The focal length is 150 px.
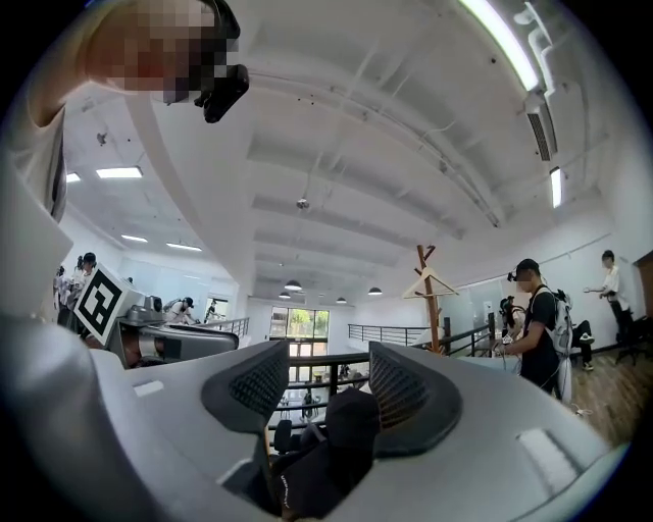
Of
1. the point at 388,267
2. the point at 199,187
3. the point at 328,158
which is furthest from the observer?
the point at 388,267

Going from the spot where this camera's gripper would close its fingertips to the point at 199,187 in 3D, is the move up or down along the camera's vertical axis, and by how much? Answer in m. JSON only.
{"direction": "up", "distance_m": 0.858}

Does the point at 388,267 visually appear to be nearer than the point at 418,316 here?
No

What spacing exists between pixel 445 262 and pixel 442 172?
3.509 m

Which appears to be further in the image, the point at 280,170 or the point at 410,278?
the point at 410,278

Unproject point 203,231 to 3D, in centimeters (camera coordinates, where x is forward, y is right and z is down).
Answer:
(165.8, -160.7, -45.6)

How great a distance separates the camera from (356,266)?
6629mm

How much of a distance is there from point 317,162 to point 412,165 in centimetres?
161.1

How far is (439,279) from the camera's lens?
775mm

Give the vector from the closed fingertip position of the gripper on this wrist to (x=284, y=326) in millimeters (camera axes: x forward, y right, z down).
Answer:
(7336, -2246, 2965)

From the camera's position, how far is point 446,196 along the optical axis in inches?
105.87

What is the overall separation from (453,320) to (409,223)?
370.9cm

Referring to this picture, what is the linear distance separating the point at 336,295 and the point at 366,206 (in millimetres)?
5689

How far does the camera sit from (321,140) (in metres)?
1.929

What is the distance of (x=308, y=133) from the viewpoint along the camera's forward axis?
5.957 feet

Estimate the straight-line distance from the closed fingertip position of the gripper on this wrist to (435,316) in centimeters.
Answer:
84.9

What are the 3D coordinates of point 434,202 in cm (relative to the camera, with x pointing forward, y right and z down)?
(294.6, 236.2, -145.8)

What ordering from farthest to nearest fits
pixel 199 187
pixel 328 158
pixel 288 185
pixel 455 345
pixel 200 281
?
pixel 200 281 > pixel 455 345 > pixel 288 185 > pixel 328 158 > pixel 199 187

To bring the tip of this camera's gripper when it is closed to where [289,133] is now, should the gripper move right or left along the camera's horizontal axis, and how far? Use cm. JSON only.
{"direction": "left", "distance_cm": 56.6}

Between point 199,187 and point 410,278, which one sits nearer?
point 199,187

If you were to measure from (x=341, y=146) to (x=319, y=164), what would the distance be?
504 millimetres

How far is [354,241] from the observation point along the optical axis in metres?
4.939

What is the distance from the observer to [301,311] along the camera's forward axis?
308.05 inches

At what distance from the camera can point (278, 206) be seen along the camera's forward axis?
347.2 centimetres

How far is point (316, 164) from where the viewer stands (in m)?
2.299

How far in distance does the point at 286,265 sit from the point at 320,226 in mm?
2837

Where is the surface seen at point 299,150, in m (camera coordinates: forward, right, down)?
(2.110, -0.464, -1.863)
